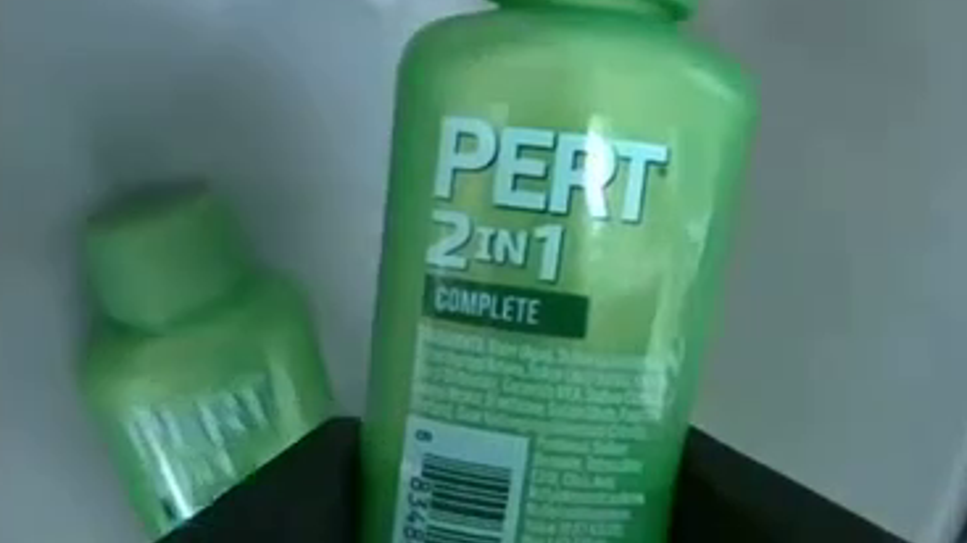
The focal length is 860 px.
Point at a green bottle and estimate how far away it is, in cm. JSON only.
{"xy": [573, 112], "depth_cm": 7.6}
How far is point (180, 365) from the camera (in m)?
0.13
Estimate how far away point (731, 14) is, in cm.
16.3
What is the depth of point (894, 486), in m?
0.11
